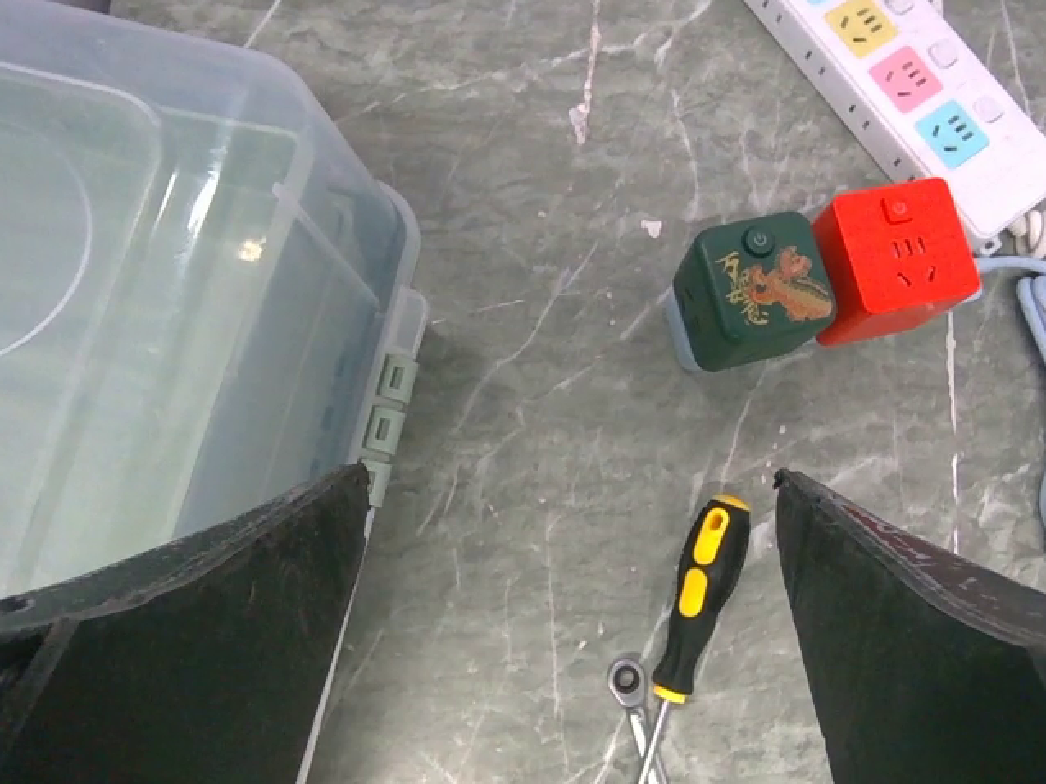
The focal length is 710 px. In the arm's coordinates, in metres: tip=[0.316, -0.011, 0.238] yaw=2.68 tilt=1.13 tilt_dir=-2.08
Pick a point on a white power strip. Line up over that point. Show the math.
White power strip: pixel (920, 102)
Spot straight below the gripper: (539, 534)
Offset right in the picture ≈ 0.210 m
Offset up in the picture ≈ 0.246 m
Picture right, in the arm's axes = (cos(yaw), sin(yaw)) = (cos(2.68), sin(2.68)) = (-0.895, 0.445)
Picture up, in the arm's axes = (-sin(yaw), cos(yaw)) = (-0.445, -0.895)
Move = offset right * picture right + offset up * picture up = 0.210 * (-0.895, 0.445) + 0.246 * (-0.445, -0.895) = (-0.297, -0.127) m
Target = tip + move = (0.316, -0.011) + (-0.297, -0.127) = (0.019, -0.138) m
Length of the move = sqrt((-0.297)^2 + (-0.127)^2) = 0.323 m
Already lined up (within 0.02 m)? 0.323 >= 0.02, so no
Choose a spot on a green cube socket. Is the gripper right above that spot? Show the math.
Green cube socket: pixel (751, 291)
Spot straight below the gripper: (539, 534)
Offset right in the picture ≈ 0.087 m
Offset up in the picture ≈ 0.103 m
Picture right, in the arm's axes = (cos(yaw), sin(yaw)) = (cos(2.68), sin(2.68)) = (-0.895, 0.445)
Picture up, in the arm's axes = (-sin(yaw), cos(yaw)) = (-0.445, -0.895)
Move = offset right * picture right + offset up * picture up = 0.087 * (-0.895, 0.445) + 0.103 * (-0.445, -0.895) = (-0.124, -0.053) m
Target = tip + move = (0.316, -0.011) + (-0.124, -0.053) = (0.192, -0.064) m
Length of the move = sqrt((-0.124)^2 + (-0.053)^2) = 0.135 m
Lined up (within 0.02 m)? 0.135 >= 0.02, so no
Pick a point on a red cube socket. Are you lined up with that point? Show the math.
Red cube socket: pixel (887, 230)
Spot straight below the gripper: (539, 534)
Offset right in the picture ≈ 0.153 m
Offset up in the picture ≈ 0.135 m
Picture right, in the arm's axes = (cos(yaw), sin(yaw)) = (cos(2.68), sin(2.68)) = (-0.895, 0.445)
Picture up, in the arm's axes = (-sin(yaw), cos(yaw)) = (-0.445, -0.895)
Move = offset right * picture right + offset up * picture up = 0.153 * (-0.895, 0.445) + 0.135 * (-0.445, -0.895) = (-0.197, -0.053) m
Target = tip + move = (0.316, -0.011) + (-0.197, -0.053) = (0.119, -0.064) m
Length of the move = sqrt((-0.197)^2 + (-0.053)^2) = 0.204 m
Lined up (within 0.02 m)? 0.204 >= 0.02, so no
